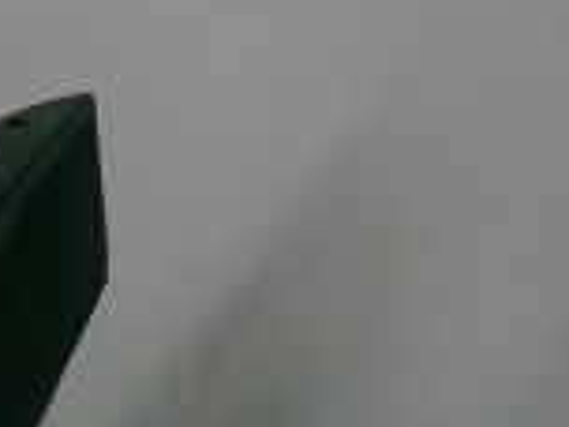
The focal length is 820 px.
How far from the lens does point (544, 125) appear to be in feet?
0.581

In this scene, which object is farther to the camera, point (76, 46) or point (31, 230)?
point (76, 46)

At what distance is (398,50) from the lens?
18.2 cm

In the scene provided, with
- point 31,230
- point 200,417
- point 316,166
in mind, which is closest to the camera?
point 31,230

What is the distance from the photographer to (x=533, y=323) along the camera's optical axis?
15.9 cm

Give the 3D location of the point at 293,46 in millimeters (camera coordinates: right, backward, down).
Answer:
(2, -180, -38)

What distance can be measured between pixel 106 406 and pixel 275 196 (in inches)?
1.99

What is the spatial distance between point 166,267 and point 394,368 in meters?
0.047

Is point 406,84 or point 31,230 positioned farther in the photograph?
point 406,84

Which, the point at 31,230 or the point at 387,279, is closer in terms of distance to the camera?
the point at 31,230

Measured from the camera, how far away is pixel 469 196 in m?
0.169

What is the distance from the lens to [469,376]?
154mm

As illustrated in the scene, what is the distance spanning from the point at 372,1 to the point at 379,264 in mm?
65

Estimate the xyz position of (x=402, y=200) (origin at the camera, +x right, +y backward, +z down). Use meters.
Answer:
(0.024, -0.167, -0.003)

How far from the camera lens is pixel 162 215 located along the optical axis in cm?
16.2

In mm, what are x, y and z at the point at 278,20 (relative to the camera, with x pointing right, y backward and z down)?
(-1, -183, -44)

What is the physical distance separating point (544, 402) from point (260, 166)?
0.234ft

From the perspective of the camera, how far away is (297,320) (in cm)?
15.6

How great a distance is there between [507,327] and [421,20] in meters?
0.073

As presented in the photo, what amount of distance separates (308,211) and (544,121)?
0.058 meters

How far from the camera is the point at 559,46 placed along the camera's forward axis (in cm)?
18.6

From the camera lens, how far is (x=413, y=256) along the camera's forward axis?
0.533ft

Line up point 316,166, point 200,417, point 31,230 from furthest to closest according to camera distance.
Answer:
1. point 316,166
2. point 200,417
3. point 31,230
